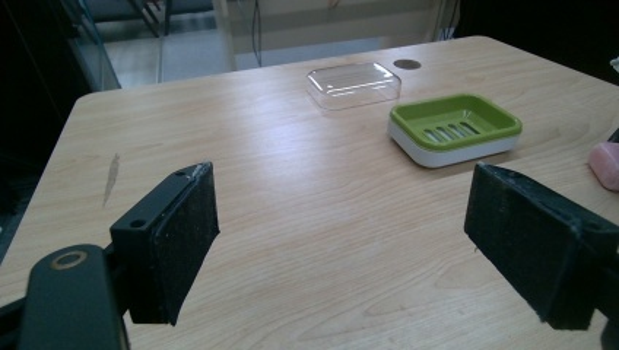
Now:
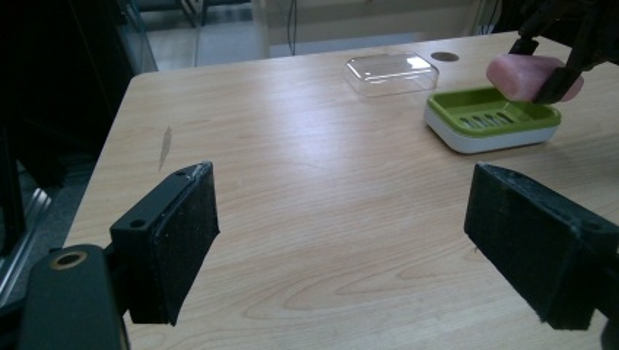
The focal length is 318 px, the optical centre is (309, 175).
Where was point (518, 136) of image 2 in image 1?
[483, 147]
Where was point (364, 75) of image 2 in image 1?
[326, 87]
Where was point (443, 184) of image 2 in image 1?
[410, 203]
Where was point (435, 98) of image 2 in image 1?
[397, 110]
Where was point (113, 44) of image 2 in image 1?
[64, 59]
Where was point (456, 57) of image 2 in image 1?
[418, 64]
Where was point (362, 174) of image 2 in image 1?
[326, 196]
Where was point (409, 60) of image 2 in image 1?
[371, 70]
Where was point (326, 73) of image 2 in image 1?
[287, 86]
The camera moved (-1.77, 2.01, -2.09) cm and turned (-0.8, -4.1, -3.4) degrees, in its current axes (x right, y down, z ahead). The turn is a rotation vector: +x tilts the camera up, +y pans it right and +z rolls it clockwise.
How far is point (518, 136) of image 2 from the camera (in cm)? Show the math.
Match in image 1: (483, 147)
Lens distortion: small
Corrected for the turn = (483, 147) rotated by (0.8, 4.1, 3.4) degrees = (516, 153)
Shift in y = 153 - 136 = 17 px
Pixels from centre = 153 - 175 = -22 px
Depth = (focal length * move down - pixels from centre * move ahead) / shift = (318 * 2.01 - (-22) * (-2.09)) / 17 = (639.18 - 45.98) / 17 = 593.2 / 17 = 34.9 cm
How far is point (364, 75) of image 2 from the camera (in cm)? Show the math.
Match in image 1: (326, 87)
Lens distortion: small
Corrected for the turn = (326, 87) rotated by (0.8, 4.1, 3.4) degrees = (354, 83)
Shift in x = 354 - 364 = -10 px
Pixels from centre = 354 - 309 = 45 px
Depth = (focal length * move right - pixels from centre * move ahead) / shift = (318 * (-1.77) - 45 * (-2.09)) / (-10) = (-562.86 - (-94.05)) / (-10) = -468.81 / (-10) = 46.9 cm
